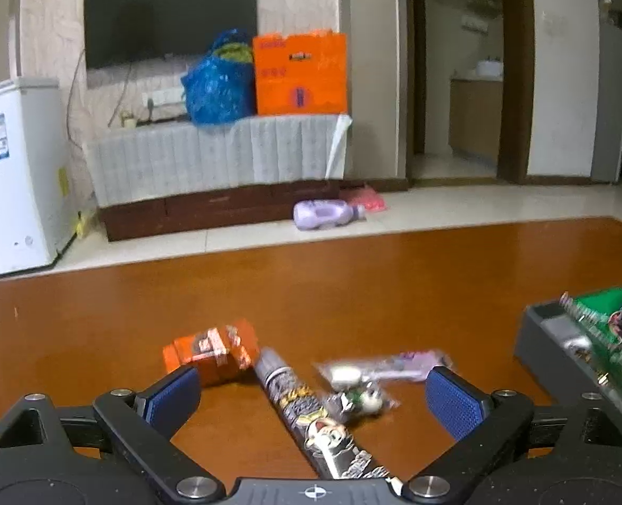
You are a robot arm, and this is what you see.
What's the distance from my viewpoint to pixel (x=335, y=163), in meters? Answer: about 1.878 m
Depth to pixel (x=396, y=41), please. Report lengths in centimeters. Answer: about 209.3 cm
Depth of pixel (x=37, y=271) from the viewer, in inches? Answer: about 61.9 in
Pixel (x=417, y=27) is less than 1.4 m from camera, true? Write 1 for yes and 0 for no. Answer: 0
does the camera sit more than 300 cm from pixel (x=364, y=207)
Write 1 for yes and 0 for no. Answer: 0
